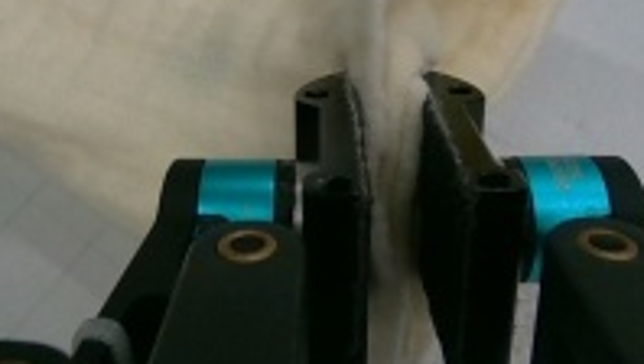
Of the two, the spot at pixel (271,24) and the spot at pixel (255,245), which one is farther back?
The spot at pixel (271,24) lies farther out.
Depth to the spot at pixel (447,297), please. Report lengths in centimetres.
Around 8.4 cm.
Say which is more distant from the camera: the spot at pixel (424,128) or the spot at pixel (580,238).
The spot at pixel (424,128) is further.
